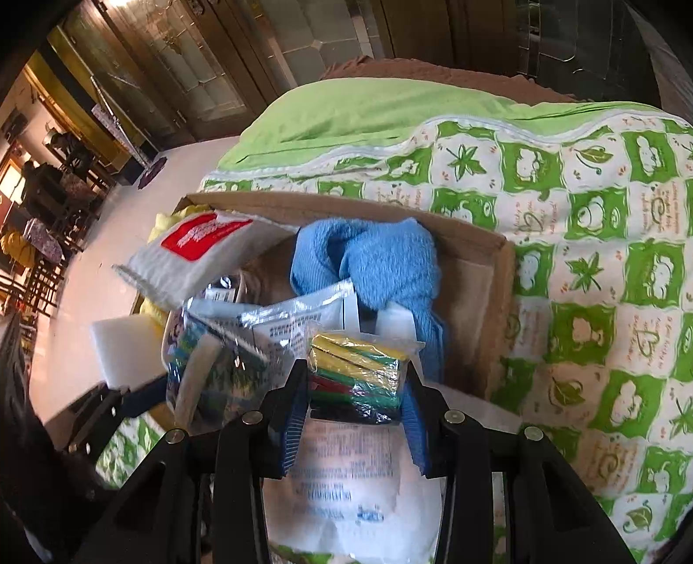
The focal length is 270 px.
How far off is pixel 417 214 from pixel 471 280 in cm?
6.5

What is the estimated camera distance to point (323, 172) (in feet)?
0.832

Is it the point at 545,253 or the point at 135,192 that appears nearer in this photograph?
the point at 545,253

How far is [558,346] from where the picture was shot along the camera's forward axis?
0.136 meters

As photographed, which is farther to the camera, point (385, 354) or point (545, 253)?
point (545, 253)

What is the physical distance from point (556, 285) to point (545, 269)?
1.4 centimetres

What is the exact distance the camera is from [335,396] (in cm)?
11.0

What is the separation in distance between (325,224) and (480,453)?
5.55 inches

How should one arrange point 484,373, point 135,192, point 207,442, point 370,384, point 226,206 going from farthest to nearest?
point 135,192 → point 226,206 → point 484,373 → point 370,384 → point 207,442

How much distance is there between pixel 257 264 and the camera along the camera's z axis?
9.25 inches

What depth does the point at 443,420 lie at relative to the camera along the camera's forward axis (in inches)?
2.94

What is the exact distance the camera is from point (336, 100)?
0.287 m

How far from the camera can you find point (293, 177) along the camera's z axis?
0.886 ft

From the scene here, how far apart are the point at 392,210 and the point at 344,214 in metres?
0.039

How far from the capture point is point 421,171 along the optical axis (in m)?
0.197

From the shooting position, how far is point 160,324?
212mm

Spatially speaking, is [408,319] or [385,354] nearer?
[385,354]

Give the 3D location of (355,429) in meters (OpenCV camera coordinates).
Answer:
(0.004, 0.068, 0.113)

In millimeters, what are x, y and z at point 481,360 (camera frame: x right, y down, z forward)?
(85, 48, 152)

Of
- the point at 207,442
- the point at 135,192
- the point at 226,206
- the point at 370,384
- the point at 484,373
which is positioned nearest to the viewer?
the point at 207,442

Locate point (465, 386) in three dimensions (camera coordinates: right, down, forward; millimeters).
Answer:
(80, 69, 162)

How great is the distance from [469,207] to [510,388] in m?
0.130

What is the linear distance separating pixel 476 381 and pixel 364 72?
0.540 m
